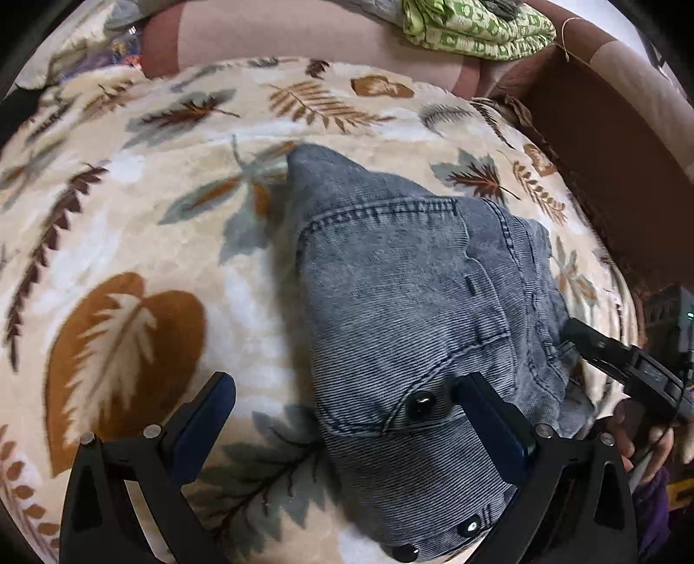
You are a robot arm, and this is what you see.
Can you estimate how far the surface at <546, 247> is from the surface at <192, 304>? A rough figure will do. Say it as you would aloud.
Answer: two hundred ninety-seven millimetres
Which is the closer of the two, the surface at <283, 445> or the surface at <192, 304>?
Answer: the surface at <283, 445>
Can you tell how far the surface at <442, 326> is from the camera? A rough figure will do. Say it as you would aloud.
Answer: one hundred twenty-one millimetres
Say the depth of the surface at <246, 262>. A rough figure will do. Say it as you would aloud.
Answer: one hundred sixty-seven millimetres
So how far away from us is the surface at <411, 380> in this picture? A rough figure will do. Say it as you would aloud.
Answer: one hundred ten millimetres
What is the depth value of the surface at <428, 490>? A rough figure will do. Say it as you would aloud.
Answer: ninety millimetres
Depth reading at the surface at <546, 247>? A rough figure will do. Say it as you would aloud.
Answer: two hundred millimetres
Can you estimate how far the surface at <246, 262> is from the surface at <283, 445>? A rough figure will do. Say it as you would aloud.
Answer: one hundred sixteen millimetres
